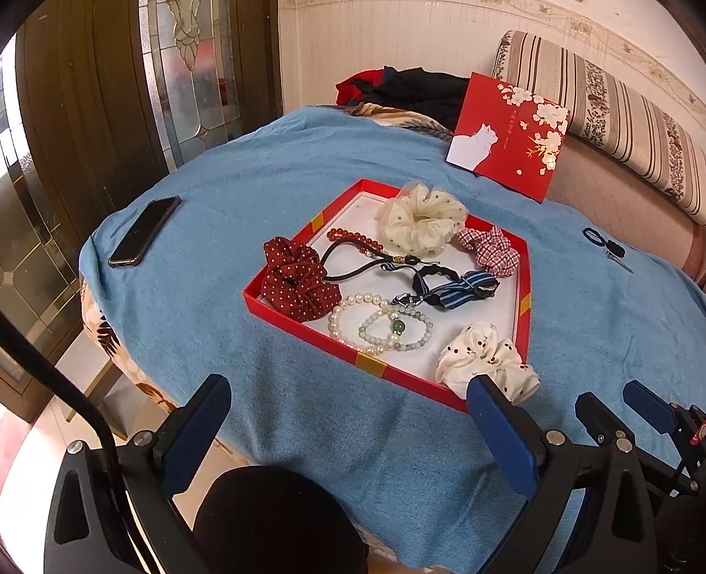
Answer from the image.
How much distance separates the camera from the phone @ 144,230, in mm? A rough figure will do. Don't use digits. Three hundred forty-eight millimetres.
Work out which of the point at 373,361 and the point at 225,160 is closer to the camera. The point at 373,361.
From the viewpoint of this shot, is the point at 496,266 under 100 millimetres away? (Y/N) N.
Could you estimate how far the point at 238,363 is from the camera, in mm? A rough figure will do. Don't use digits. Two hundred thirty-two millimetres.
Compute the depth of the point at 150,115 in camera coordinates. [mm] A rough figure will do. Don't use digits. Five hundred eighty-five millimetres.
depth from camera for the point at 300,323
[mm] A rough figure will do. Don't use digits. Two hundred thirty-six millimetres.
